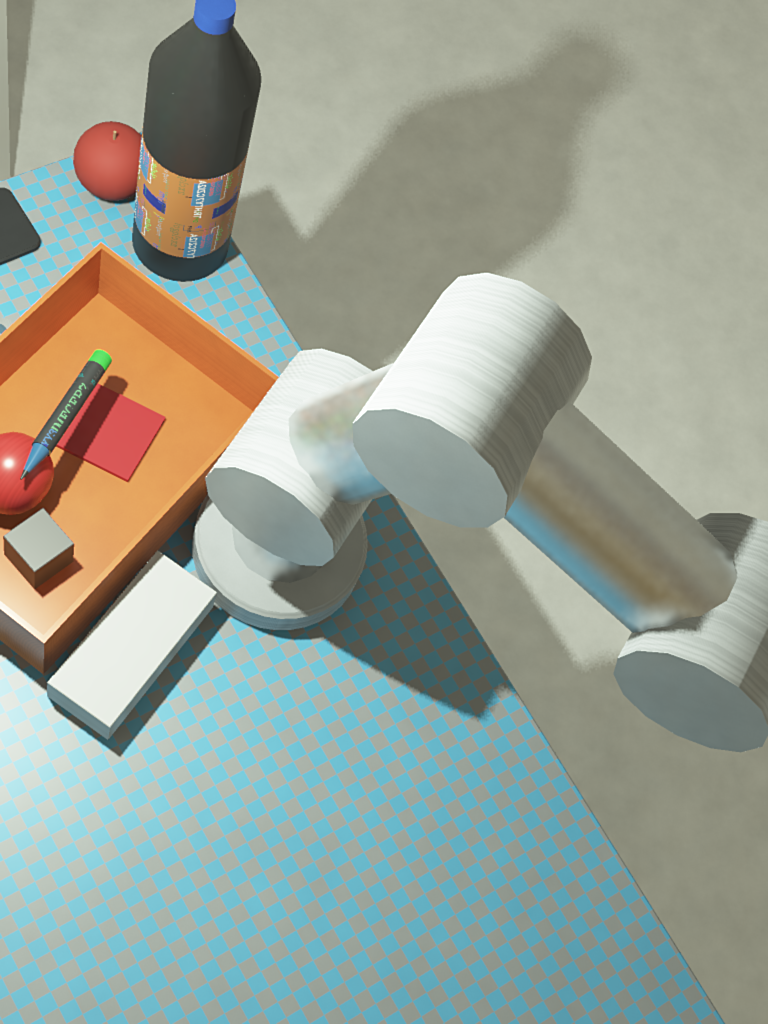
Q: distance between the tile located at (111, 432) and the bottle located at (194, 144) (metres)? Roughly 0.26m in a straight line.
For this image, determine the depth of the marker located at (67, 409). I need it in metres. Its depth is about 1.26m.
Does the block located at (38, 548) sit beyond the 2.1m mark from the camera? (Y/N) N
Can you estimate how far the block located at (38, 548) is from the marker located at (67, 409) (metres)? 0.11m
Say the depth of the tile located at (111, 432). I need it in metres. The depth is 1.33m.
